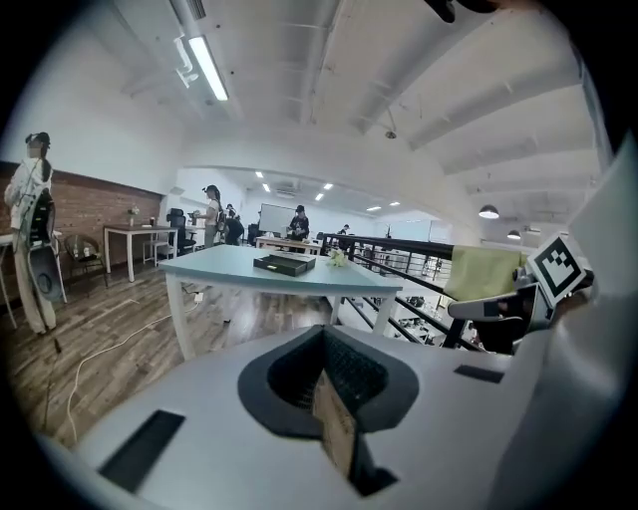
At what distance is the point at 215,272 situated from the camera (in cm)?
52.4

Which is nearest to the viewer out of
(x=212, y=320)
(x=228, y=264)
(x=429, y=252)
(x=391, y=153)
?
(x=228, y=264)

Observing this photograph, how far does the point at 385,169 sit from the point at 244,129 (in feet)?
10.760

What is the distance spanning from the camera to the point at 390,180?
315.9cm

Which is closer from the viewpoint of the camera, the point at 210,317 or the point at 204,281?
the point at 204,281

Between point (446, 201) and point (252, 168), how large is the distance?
5.180 meters

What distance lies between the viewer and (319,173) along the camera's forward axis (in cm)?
290.1

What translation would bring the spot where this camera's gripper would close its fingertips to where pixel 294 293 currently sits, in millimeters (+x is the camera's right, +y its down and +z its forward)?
(-113, 113, 509)

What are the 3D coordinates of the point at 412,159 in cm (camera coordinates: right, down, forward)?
(239.7, -244.4, 315.4)

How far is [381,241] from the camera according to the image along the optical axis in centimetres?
116.2

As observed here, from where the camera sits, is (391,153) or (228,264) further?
(391,153)

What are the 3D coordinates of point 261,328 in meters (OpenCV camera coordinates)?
(-0.547, 0.705, 1.289)

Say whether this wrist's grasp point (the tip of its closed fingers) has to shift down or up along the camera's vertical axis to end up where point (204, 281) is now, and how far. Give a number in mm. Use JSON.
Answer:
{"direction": "down", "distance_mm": 59}

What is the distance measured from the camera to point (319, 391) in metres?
0.756

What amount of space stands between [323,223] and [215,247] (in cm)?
554.7

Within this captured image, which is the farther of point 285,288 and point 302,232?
point 302,232

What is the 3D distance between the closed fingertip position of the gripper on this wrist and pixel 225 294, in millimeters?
1478

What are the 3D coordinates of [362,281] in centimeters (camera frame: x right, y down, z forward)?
(21.8, 14.0, 74.3)

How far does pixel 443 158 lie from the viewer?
9.673 feet

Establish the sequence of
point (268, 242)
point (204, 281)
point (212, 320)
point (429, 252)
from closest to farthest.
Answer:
point (204, 281)
point (429, 252)
point (212, 320)
point (268, 242)

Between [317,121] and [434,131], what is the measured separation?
2.478 metres

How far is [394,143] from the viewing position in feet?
9.859

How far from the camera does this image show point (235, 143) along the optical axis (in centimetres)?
251.0

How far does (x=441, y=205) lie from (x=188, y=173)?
6749 mm

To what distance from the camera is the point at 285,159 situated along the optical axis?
108.34 inches

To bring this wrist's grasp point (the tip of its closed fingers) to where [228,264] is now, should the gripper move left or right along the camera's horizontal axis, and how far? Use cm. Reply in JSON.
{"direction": "left", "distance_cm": 45.0}

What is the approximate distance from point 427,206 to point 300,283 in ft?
14.257
